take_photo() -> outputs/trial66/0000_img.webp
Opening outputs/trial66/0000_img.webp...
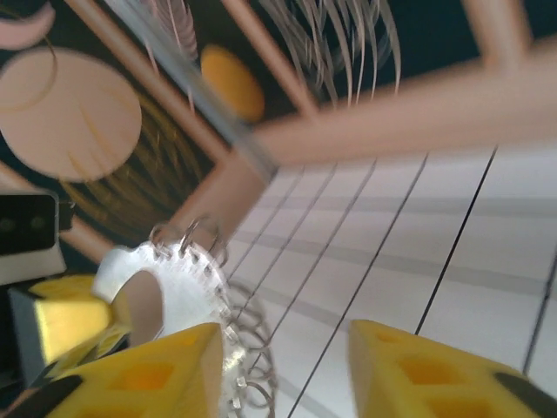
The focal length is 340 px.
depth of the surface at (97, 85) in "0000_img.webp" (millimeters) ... 709
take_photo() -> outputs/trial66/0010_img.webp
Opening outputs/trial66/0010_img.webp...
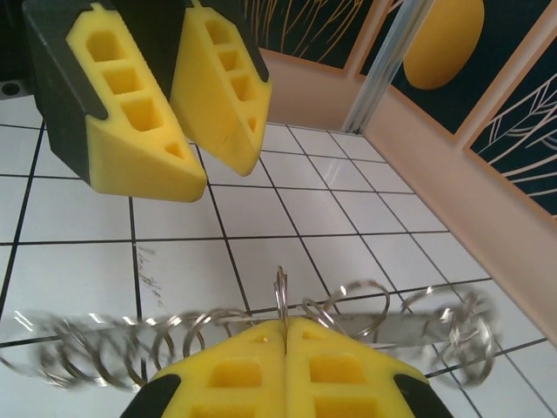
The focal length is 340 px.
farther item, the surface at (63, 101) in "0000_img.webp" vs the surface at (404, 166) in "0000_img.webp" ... surface at (63, 101) in "0000_img.webp"
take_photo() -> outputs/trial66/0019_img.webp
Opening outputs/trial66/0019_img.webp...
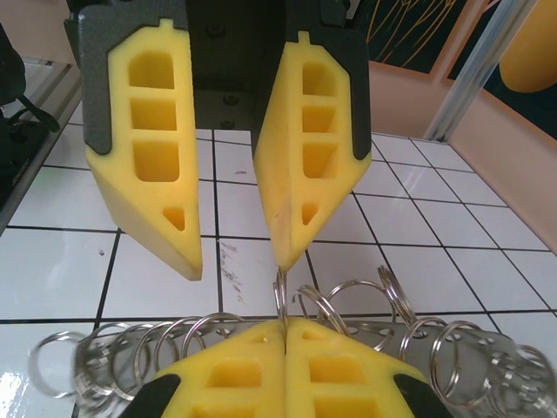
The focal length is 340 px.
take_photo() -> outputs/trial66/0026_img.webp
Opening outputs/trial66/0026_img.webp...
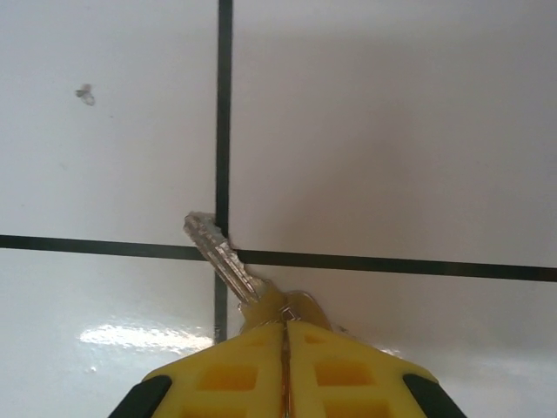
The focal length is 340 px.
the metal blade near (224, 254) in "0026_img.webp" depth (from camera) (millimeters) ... 96
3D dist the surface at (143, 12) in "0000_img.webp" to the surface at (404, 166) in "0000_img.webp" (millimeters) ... 626
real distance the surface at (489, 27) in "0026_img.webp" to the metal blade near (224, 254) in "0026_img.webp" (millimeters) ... 89
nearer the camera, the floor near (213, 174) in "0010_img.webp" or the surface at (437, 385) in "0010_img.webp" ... surface at (437, 385) in "0010_img.webp"
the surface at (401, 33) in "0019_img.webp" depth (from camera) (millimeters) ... 647
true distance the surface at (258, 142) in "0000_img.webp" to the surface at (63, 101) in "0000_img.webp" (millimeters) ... 437
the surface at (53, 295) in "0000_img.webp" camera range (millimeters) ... 193
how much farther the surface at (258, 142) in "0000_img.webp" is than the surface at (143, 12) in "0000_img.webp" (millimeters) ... 171
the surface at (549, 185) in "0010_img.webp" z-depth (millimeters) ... 493
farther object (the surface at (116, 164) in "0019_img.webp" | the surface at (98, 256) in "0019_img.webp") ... surface at (98, 256) in "0019_img.webp"
